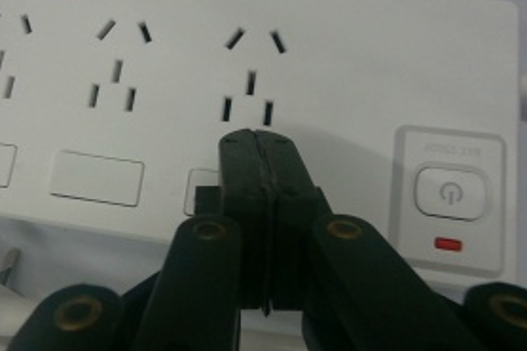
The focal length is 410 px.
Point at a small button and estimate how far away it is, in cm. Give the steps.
Position in the image: (450, 190)
Edge pixels: (415, 189), (486, 197)
Apparent size = √((486 − 415)² + (197 − 189)²) = 71 px
Actual size ≈ 1.8 cm
Distance from the camera = focal length × actual size ÷ apparent size = 410 × 1.8 ÷ 71 = 10.4 cm
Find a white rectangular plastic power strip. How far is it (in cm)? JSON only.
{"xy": [65, 86], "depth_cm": 13.7}
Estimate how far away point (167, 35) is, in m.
0.135
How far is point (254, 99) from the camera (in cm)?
12.7
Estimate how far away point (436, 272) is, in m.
0.108
